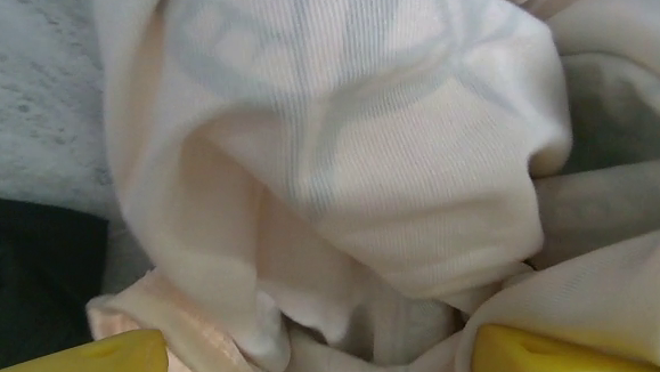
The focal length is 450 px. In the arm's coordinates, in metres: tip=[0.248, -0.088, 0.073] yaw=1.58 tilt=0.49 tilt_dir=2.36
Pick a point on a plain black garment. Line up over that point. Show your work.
Plain black garment: at (9, 286)
Spot straight below the gripper: (296, 326)
Offset right in the picture ≈ -0.066 m
Offset up in the picture ≈ 0.009 m
Picture right, in the arm's axes = (cos(yaw), sin(yaw)) = (cos(1.58), sin(1.58)) = (-0.009, 1.000)
Picture up, in the arm's axes = (-sin(yaw), cos(yaw)) = (-1.000, -0.009)
Move = offset right × picture right + offset up × picture up = -0.066 × (-0.009, 1.000) + 0.009 × (-1.000, -0.009) = (-0.008, -0.066) m
New position = tip + move = (0.248, -0.088) + (-0.008, -0.066) = (0.240, -0.154) m
Length of the move = √((-0.008)² + (-0.066)²) = 0.066 m
Lined up to begin with (within 0.02 m)? 0.066 ≥ 0.02, so no
